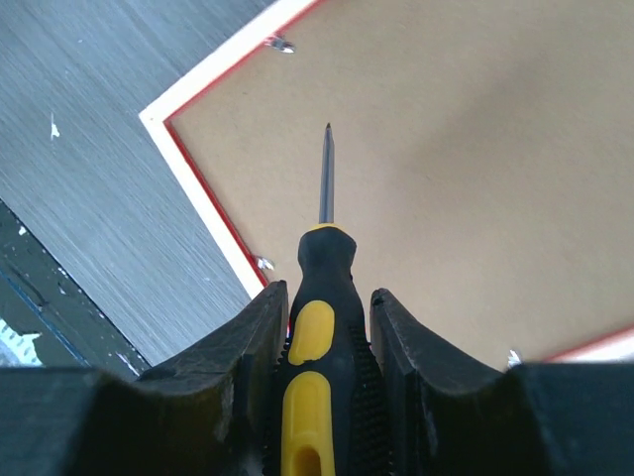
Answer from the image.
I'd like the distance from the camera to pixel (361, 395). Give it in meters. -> 0.101
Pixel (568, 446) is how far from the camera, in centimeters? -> 2.9
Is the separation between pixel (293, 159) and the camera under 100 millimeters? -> No.
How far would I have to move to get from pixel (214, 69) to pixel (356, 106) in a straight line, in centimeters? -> 11.1
